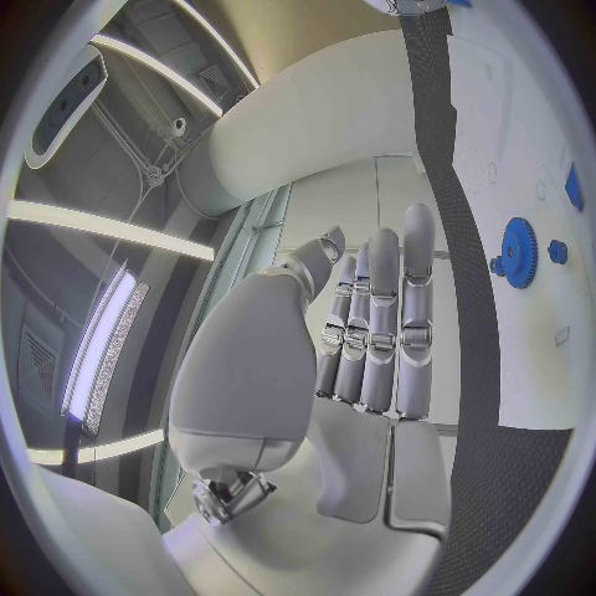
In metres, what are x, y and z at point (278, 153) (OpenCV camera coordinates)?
(-0.176, -0.938, 1.163)

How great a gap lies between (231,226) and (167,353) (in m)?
1.477

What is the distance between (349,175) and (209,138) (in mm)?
1481

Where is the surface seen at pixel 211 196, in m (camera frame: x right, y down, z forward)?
(-0.963, -0.892, 1.562)

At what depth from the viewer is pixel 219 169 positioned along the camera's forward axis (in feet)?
4.408

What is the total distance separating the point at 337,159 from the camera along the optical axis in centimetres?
110.7

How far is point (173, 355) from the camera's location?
1558 mm

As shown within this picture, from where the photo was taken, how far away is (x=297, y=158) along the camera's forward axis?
1168mm

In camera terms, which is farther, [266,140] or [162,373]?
[162,373]

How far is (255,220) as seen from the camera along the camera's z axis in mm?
2115

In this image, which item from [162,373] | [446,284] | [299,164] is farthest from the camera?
[162,373]

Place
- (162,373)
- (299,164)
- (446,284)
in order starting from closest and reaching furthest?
(446,284)
(299,164)
(162,373)

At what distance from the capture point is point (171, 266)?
1647 mm

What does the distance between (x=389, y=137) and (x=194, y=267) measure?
2270 mm

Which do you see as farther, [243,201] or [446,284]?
[243,201]

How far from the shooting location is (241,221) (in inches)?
79.58

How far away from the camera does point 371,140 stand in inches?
36.23

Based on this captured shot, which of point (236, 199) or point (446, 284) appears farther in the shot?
point (236, 199)

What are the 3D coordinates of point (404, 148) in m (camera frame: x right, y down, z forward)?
(0.721, -0.847, 0.877)

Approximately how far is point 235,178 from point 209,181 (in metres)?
0.315

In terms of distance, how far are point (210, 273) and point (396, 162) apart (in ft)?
7.300

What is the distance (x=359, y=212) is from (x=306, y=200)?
2.210 feet

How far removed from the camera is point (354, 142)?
96.6cm
